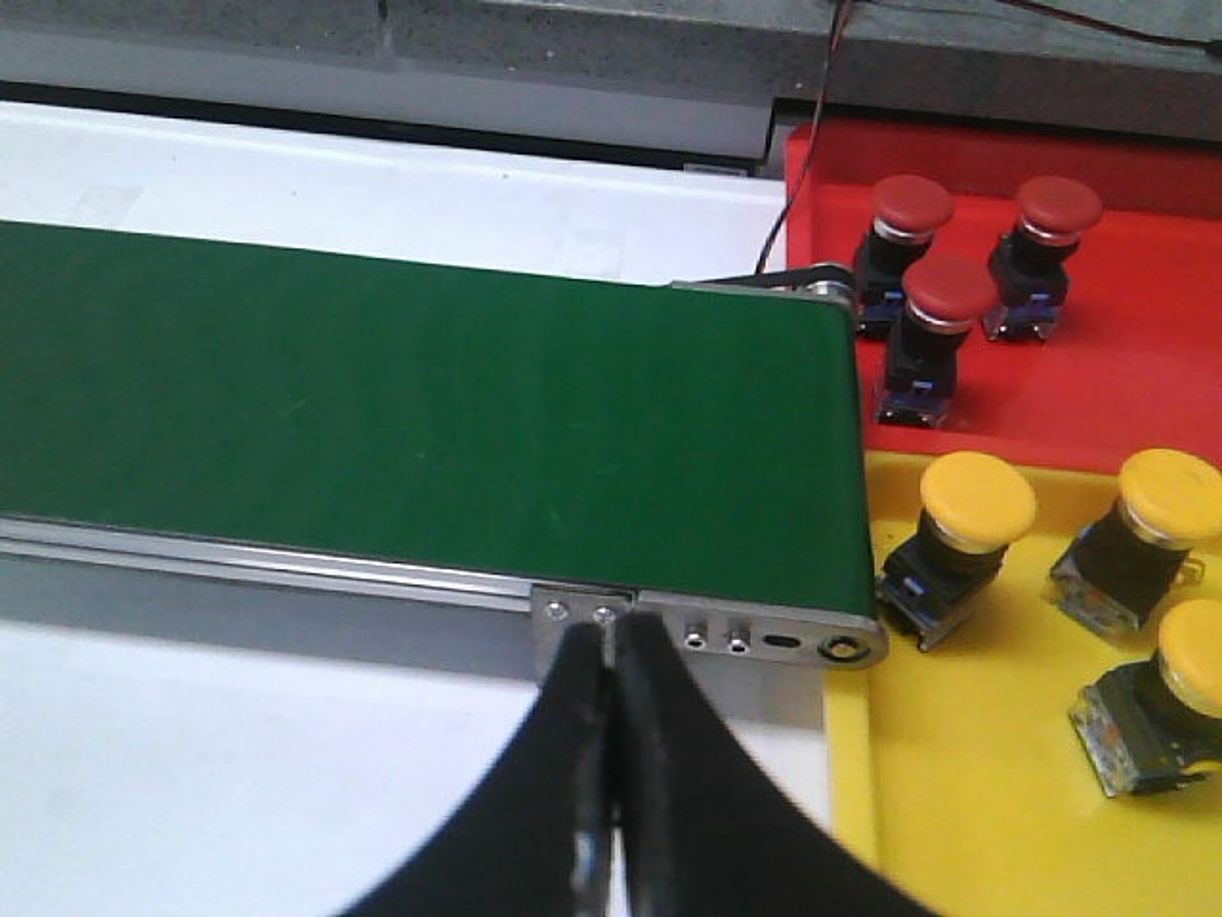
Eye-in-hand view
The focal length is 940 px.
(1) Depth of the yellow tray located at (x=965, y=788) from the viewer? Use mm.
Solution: approximately 328 mm
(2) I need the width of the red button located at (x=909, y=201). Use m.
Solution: approximately 0.035 m
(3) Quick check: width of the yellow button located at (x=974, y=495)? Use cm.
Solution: approximately 3.6 cm
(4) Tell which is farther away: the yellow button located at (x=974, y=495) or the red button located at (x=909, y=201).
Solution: the red button
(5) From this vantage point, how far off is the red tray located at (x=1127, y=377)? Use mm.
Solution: approximately 461 mm
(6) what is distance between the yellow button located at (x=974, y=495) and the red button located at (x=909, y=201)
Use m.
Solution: approximately 0.168 m
